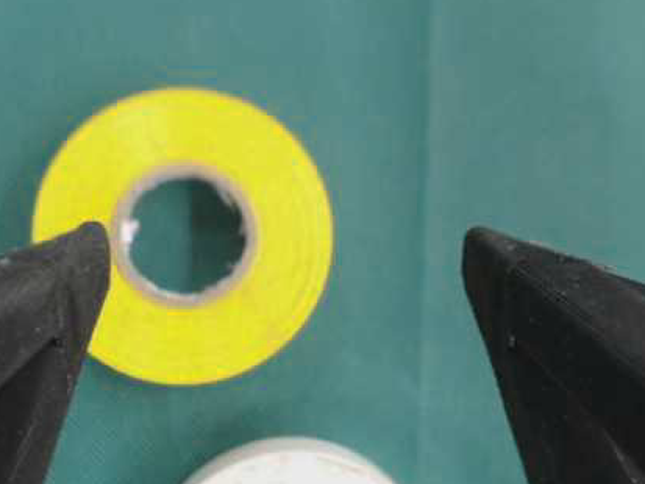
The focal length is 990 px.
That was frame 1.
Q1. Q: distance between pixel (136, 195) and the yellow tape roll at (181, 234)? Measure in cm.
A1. approximately 2.1 cm

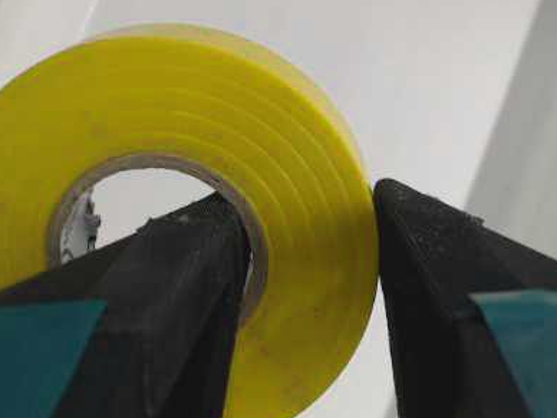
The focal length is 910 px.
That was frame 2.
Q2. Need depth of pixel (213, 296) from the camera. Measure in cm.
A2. approximately 12.7 cm

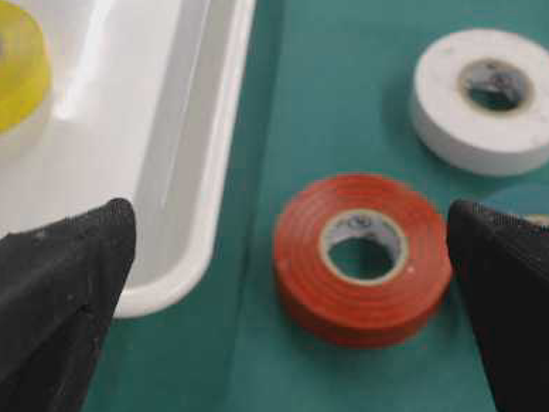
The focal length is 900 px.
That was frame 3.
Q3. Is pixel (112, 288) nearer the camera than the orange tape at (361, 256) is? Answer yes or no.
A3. yes

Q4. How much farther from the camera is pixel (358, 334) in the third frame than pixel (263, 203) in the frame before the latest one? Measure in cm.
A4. 20.5 cm

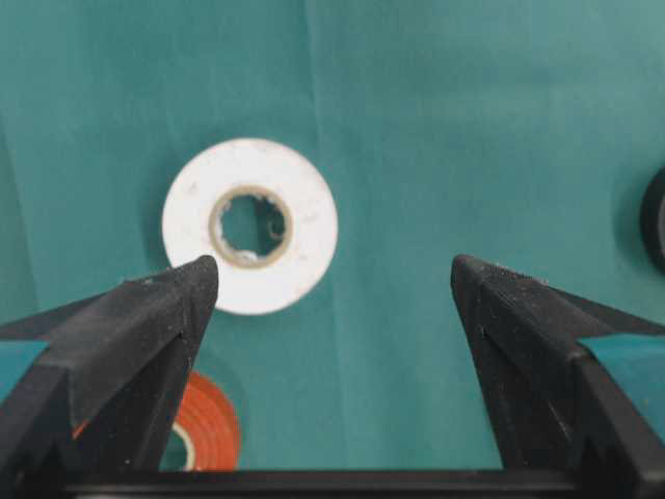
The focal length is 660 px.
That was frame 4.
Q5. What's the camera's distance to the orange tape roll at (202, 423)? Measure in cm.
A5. approximately 29.9 cm

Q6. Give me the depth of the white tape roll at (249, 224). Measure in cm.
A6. approximately 30.9 cm

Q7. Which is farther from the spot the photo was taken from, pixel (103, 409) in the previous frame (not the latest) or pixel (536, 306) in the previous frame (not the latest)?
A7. pixel (103, 409) in the previous frame (not the latest)

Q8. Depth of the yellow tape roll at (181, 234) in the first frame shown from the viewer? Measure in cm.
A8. approximately 26.7 cm

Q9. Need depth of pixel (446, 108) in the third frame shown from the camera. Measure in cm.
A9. approximately 41.1 cm

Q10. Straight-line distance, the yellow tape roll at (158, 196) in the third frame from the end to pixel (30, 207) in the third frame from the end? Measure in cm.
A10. approximately 18.2 cm

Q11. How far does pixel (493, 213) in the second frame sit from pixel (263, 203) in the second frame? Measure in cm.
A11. approximately 21.6 cm

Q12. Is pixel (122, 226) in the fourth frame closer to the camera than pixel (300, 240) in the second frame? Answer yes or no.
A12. no

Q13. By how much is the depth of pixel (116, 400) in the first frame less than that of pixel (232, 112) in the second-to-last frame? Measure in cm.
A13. 11.3 cm

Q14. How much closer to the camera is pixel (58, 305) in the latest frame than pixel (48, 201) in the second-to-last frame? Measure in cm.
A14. 8.2 cm

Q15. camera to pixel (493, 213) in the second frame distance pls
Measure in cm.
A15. approximately 34.3 cm

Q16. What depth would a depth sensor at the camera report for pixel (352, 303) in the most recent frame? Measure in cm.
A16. approximately 31.5 cm

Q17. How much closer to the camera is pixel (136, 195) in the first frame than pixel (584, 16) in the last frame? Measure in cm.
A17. 5.4 cm

